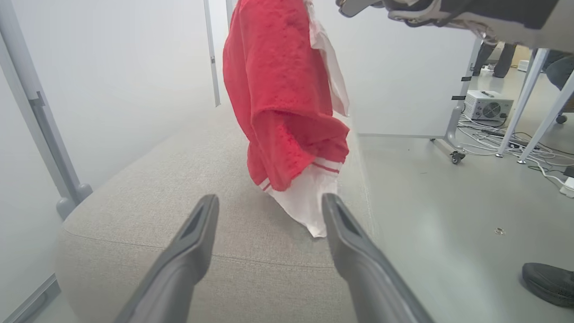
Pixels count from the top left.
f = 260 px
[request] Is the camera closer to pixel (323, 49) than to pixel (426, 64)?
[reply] Yes.
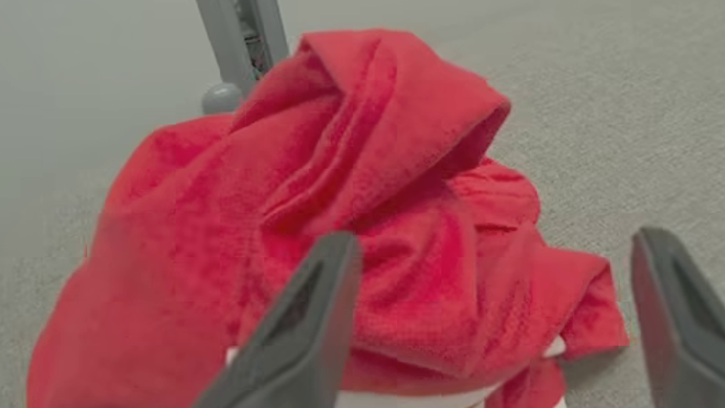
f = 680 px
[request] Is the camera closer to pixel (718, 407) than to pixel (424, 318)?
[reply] Yes.
